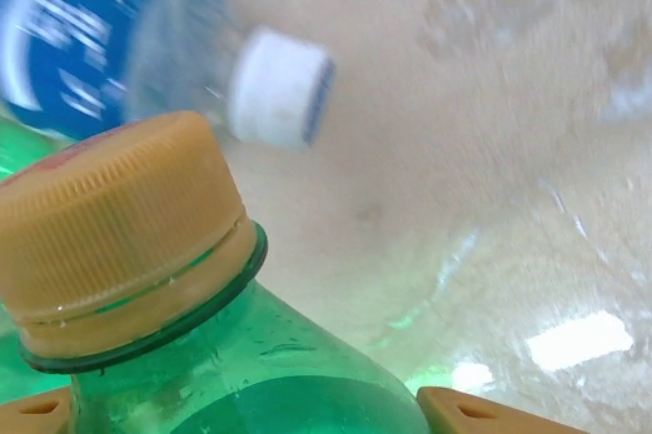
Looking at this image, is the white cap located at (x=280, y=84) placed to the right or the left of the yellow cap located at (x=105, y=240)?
right
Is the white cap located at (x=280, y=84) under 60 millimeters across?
Yep
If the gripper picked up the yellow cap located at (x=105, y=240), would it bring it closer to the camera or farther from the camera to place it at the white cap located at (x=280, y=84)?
farther
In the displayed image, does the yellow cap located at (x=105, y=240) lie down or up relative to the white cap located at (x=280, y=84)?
down
